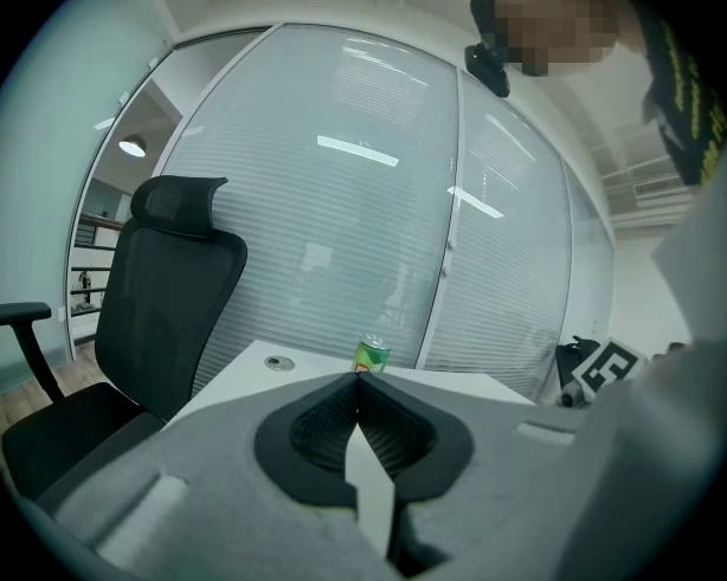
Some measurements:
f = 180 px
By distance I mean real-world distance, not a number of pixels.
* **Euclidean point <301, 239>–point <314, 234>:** 41 millimeters
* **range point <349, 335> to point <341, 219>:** 355 millimeters
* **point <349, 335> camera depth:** 541 millimeters
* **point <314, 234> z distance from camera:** 500 millimeters
